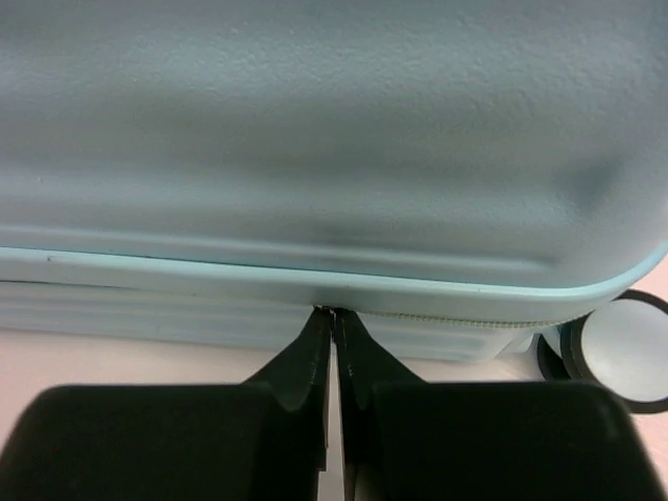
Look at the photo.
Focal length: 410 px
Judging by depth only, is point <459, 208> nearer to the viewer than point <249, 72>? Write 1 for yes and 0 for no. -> 0
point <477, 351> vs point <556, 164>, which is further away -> Point <477, 351>
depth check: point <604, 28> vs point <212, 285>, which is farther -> Point <212, 285>
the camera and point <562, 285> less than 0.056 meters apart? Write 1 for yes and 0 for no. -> 0
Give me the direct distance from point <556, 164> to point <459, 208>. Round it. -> 0.02 meters
